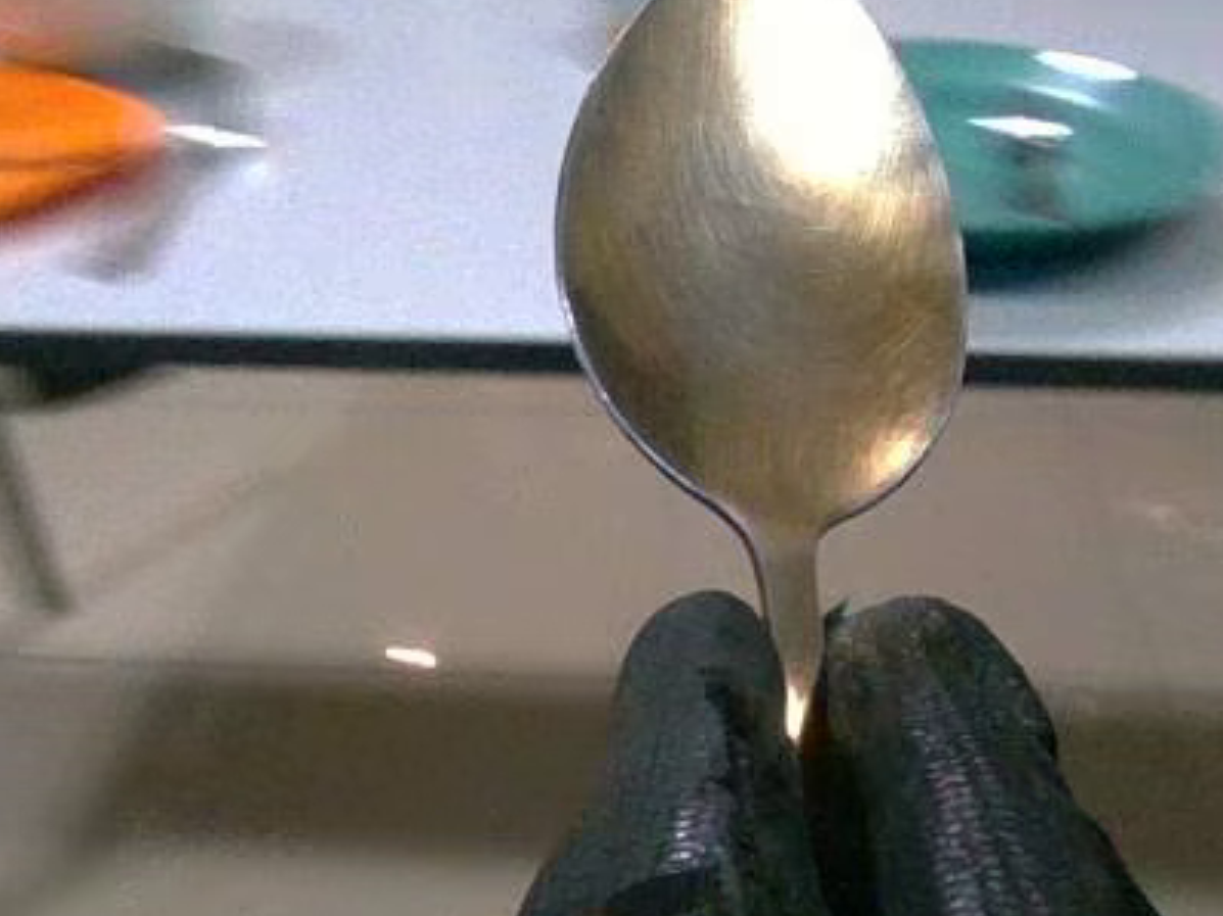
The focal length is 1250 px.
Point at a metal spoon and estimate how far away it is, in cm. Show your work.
Location: (764, 246)
Endpoints: (613, 411), (947, 188)
Apparent span = √((947 - 613)² + (411 - 188)²) = 402 px
True span ≈ 3.7 cm
Distance from the camera = focal length × true span / apparent span = 1250 × 3.7 / 402 = 11.5 cm
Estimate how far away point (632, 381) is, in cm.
11.0
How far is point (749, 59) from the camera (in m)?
0.11
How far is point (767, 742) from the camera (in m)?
0.07
